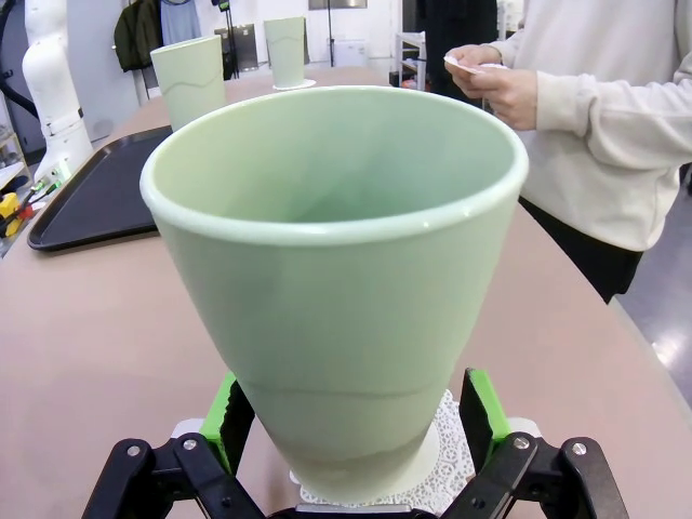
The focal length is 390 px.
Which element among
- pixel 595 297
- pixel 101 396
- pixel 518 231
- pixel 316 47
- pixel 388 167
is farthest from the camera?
pixel 316 47

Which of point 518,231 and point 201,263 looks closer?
point 201,263

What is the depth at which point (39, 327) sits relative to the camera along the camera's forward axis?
25.7 cm

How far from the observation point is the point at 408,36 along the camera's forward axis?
9.912 feet

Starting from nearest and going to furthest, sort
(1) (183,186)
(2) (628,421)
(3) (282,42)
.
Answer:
(1) (183,186), (2) (628,421), (3) (282,42)

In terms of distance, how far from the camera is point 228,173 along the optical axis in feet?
0.367

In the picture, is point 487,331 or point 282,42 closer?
point 487,331

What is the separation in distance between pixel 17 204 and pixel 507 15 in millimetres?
3308

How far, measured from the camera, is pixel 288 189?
5.14 inches

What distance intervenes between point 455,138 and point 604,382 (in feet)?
0.637

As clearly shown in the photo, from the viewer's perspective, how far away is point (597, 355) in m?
0.218

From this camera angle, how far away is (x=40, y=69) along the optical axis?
57.5cm

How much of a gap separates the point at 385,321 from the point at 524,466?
0.186ft

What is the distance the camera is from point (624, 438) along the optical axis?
170 mm

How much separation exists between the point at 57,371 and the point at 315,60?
4156mm

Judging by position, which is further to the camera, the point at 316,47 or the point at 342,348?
the point at 316,47

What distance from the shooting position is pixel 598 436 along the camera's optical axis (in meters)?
0.175

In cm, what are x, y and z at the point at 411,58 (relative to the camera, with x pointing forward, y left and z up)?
(312.9, -57.4, 187.8)

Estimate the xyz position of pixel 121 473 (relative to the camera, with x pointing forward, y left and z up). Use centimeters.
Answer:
(7.8, 5.7, -5.1)

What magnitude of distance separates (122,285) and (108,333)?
5.4cm

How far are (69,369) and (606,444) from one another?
348 mm

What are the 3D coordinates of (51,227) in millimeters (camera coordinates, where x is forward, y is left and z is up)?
(377, 357, 51)

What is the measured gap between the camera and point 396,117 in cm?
11.6
